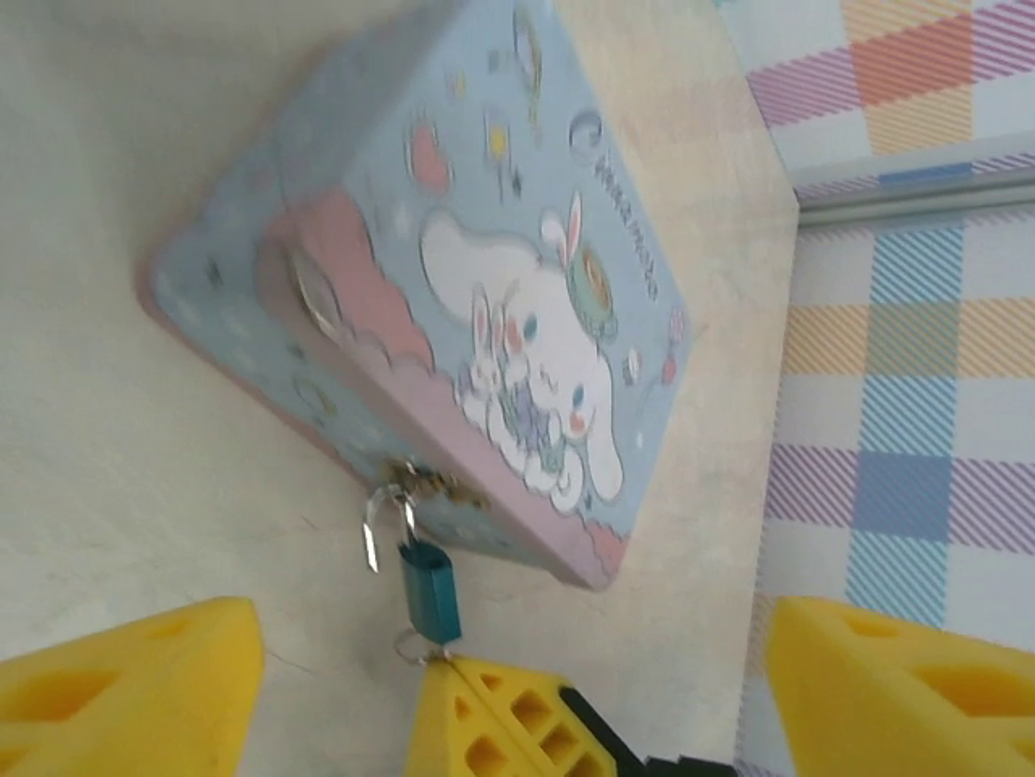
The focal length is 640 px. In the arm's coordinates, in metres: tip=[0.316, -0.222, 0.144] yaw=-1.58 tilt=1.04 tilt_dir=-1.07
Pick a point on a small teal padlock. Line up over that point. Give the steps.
Small teal padlock: pixel (429, 581)
Where the gripper would land: (105, 523)
Gap right in the picture ≈ 0.061 m
Gap up in the picture ≈ -0.021 m
Picture right, in the arm's axes = (cos(yaw), sin(yaw)) = (cos(-1.58), sin(-1.58)) = (-0.009, -1.000)
Picture up, in the arm's axes = (-sin(yaw), cos(yaw)) = (1.000, -0.009)
Move = gap right * picture right + gap up * picture up = 0.061 * (-0.009, -1.000) + (-0.021) * (1.000, -0.009) = (-0.022, -0.061) m
Goal = tip + move = (0.316, -0.222) + (-0.022, -0.061) = (0.294, -0.283) m
Length of the move = sqrt((-0.022)^2 + (-0.061)^2) = 0.065 m
Lined up already (within 0.02 m)? 0.065 >= 0.02, so no
